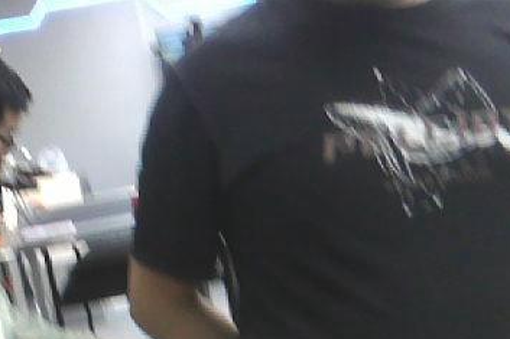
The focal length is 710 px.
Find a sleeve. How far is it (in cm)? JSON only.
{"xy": [175, 241], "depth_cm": 68.7}
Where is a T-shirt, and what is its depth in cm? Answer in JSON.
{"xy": [393, 168], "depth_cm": 60.8}
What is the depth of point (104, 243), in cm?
228.1
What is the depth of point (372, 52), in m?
0.626
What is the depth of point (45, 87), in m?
4.237
